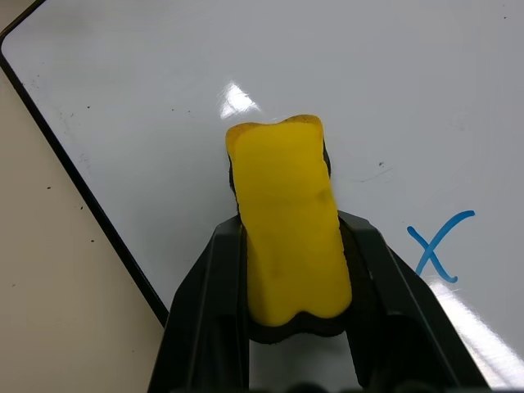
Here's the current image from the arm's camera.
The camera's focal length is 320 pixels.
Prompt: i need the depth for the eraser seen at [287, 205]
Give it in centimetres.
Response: 8.7 centimetres.

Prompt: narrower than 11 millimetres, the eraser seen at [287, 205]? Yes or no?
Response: No.

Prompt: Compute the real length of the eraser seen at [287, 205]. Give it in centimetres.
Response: 6.1 centimetres.

